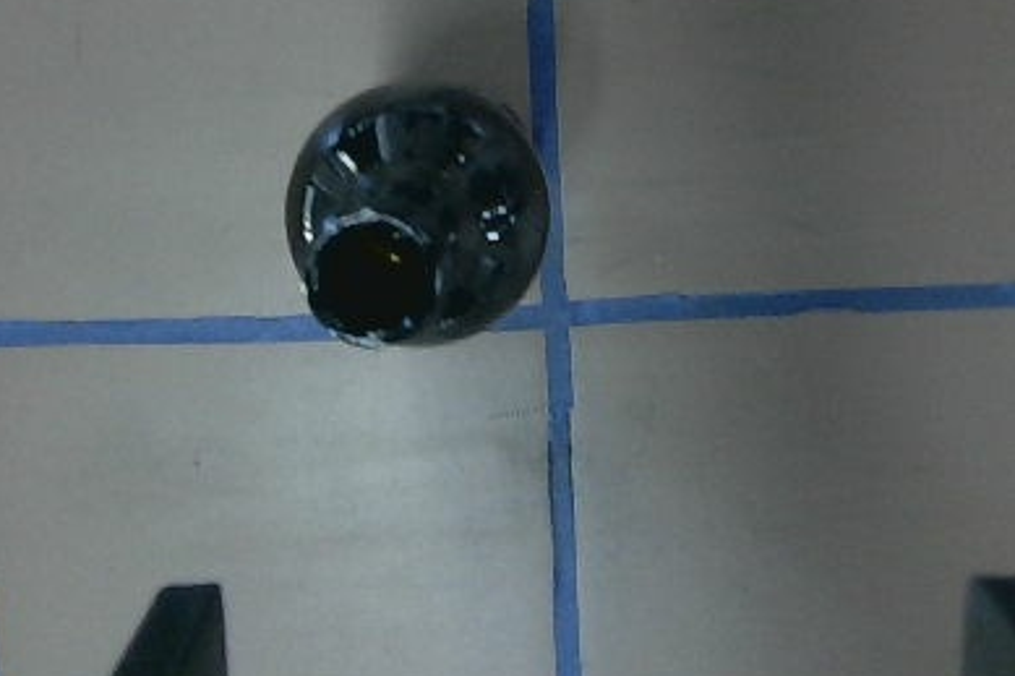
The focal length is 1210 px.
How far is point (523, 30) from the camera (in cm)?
46.5
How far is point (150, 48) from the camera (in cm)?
46.9
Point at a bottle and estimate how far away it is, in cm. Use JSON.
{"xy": [418, 194], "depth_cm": 26.8}
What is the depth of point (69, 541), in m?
0.489
